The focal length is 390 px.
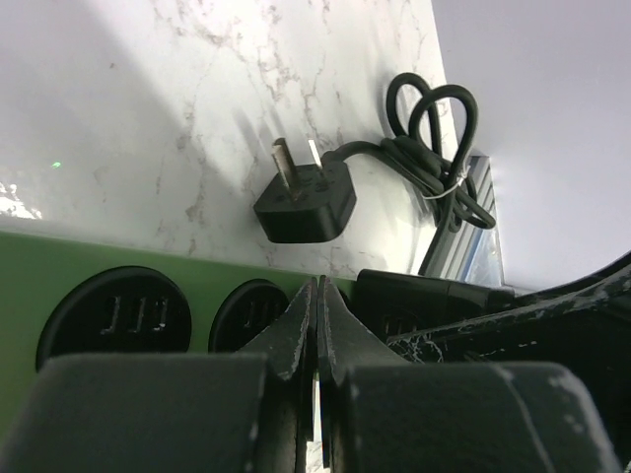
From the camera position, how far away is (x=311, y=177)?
0.16 meters

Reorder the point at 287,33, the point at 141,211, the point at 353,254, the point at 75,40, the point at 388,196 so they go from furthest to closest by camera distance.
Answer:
1. the point at 388,196
2. the point at 353,254
3. the point at 287,33
4. the point at 141,211
5. the point at 75,40

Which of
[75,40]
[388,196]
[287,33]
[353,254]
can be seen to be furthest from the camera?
[388,196]

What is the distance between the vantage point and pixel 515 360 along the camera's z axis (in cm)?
13.0

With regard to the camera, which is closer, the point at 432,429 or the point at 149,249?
the point at 432,429

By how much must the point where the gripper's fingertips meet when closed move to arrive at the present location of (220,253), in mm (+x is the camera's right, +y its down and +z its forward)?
(-38, -12, 4)

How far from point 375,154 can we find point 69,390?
208 millimetres

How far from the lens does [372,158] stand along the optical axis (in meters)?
0.24

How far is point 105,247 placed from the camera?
0.357 feet

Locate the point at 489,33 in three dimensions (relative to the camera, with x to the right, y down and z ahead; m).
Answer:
(0.148, -0.179, 0.336)

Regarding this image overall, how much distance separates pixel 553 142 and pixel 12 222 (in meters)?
0.45

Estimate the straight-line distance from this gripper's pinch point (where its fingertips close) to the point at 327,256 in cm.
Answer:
6.5

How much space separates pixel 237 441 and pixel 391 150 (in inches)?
8.39

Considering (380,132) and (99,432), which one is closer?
(99,432)

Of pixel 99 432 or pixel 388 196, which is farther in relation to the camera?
pixel 388 196

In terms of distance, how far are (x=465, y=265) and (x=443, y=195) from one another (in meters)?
0.20

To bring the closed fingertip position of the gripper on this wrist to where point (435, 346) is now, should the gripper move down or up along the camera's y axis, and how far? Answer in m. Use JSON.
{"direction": "down", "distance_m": 0.023}

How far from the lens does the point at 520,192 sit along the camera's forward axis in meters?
0.47

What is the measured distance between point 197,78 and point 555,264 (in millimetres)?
575

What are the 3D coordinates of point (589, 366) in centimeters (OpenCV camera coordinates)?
(8.0, 3.8, 11.5)

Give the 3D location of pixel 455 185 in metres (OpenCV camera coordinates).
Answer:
(0.089, -0.035, 0.256)

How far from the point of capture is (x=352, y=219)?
0.23 m

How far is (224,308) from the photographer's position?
134mm

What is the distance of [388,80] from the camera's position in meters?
0.24

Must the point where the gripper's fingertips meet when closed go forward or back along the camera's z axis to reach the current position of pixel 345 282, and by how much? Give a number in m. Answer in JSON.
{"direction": "forward", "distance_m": 0.031}

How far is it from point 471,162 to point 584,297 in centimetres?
36.8

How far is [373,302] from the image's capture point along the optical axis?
177mm
